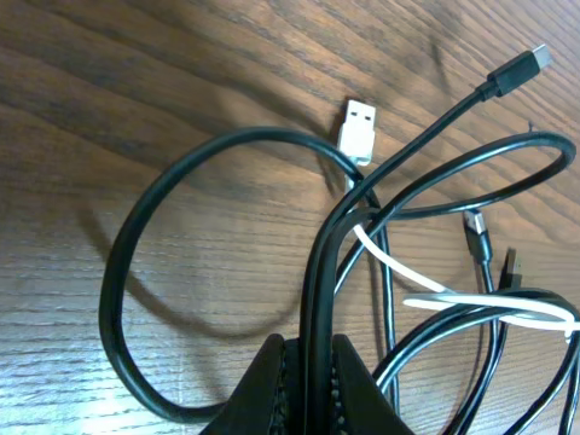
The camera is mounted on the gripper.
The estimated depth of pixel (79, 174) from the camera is 117 mm.
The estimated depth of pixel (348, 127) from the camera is 164 mm.
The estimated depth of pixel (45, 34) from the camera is 109 mm.
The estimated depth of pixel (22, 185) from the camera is 111 mm.
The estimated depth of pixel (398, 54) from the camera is 177 mm.
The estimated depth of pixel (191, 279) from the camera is 140 mm.
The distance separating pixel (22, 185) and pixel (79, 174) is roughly 14 mm.
